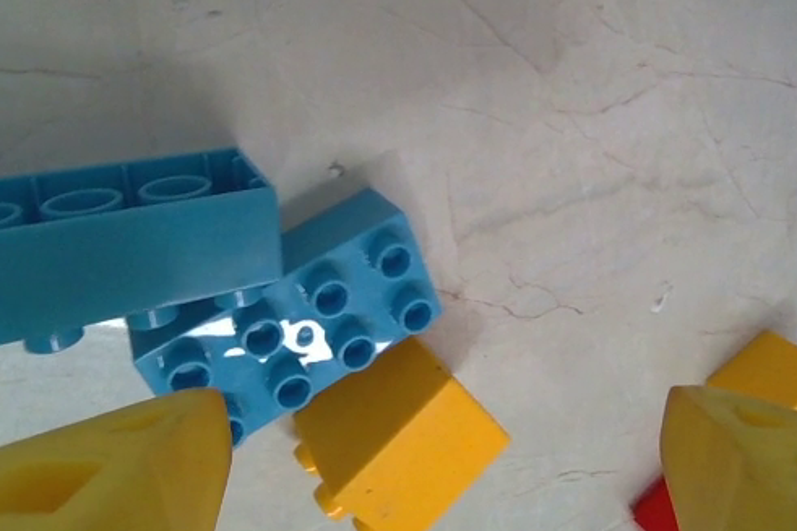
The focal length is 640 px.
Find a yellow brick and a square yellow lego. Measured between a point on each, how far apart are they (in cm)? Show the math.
Yellow brick: pixel (778, 372), depth ≈ 25.1 cm
Square yellow lego: pixel (395, 439), depth ≈ 14.6 cm
Difference across the image ≈ 14.6 cm
Depth difference = 25.1 - 14.6 = 10.5 cm
Straight-line distance = sqrt(difference across the image^2 + depth difference^2) = sqrt(14.6^2 + 10.5^2) = 18.0 cm
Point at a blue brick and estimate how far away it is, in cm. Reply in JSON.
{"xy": [46, 255], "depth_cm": 10.0}
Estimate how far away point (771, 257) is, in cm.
25.7
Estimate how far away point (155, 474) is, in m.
0.07
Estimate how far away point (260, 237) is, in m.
0.12
